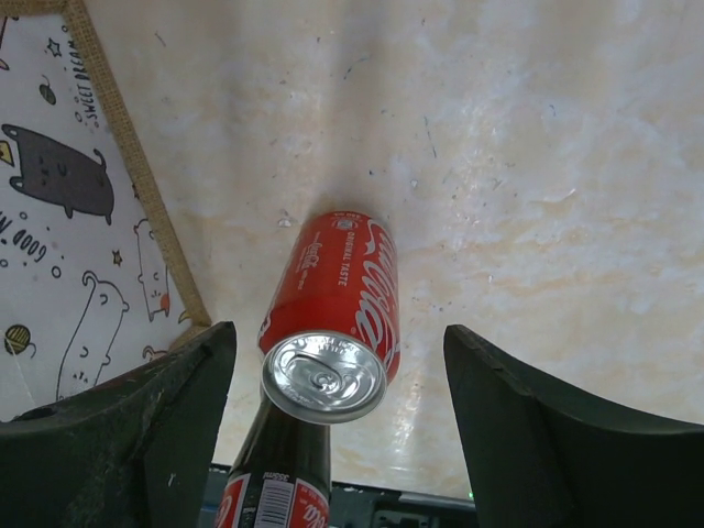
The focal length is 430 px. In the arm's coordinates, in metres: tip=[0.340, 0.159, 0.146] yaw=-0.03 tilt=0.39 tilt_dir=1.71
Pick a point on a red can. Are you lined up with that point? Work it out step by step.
Red can: at (336, 319)
Where the gripper would land: (358, 200)
Gap right in the image ≈ -0.004 m
Gap up in the image ≈ -0.013 m
Image right, in the arm's axes = (cos(yaw), sin(yaw)) = (cos(-0.03), sin(-0.03)) = (1.000, -0.030)
Image up, in the arm's axes = (-sin(yaw), cos(yaw)) = (0.030, 1.000)
Move = gap right × image right + gap up × image up = -0.004 × (1.000, -0.030) + (-0.013) × (0.030, 1.000) = (-0.004, -0.013) m
Goal = tip + move = (0.340, 0.159) + (-0.004, -0.013) = (0.336, 0.146) m
Length of the move = √((-0.004)² + (-0.013)²) = 0.014 m
Lined up (within 0.02 m)? 0.014 < 0.02, so yes
